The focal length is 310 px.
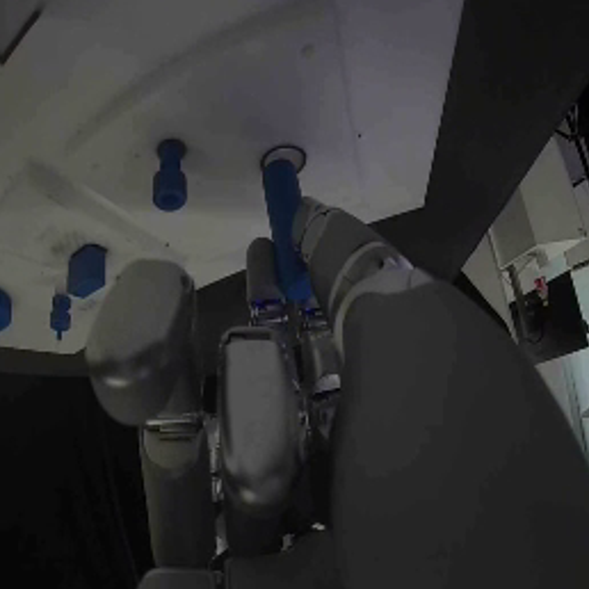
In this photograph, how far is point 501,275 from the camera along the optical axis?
1.339m

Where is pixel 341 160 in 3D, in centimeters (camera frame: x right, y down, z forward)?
(2.2, -5.5, 15.3)

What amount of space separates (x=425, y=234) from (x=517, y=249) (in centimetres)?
133.9

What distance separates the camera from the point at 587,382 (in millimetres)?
2032

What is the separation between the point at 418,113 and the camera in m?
0.135

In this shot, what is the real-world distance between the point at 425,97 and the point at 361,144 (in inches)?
1.50

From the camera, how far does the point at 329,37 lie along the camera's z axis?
9.2 centimetres

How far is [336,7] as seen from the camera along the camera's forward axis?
0.086 meters

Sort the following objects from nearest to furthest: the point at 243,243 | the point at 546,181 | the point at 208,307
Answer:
the point at 243,243, the point at 208,307, the point at 546,181

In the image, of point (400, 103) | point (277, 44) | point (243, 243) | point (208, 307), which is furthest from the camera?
point (208, 307)

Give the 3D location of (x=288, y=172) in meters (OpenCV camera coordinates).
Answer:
(-0.004, -0.043, 0.135)

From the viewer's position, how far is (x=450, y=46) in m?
0.101

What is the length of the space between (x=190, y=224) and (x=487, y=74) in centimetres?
16.4

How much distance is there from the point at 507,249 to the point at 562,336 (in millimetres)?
472

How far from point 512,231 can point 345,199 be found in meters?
1.474

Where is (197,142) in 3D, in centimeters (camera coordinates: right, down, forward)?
(-4.1, -4.9, 12.1)

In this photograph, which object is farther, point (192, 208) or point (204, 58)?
point (192, 208)

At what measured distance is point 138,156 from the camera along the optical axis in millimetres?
118

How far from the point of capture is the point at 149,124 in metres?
0.107

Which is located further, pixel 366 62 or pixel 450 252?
pixel 450 252

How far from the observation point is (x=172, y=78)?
0.095 meters

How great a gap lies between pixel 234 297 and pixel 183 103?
0.217m

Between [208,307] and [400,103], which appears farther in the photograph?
[208,307]
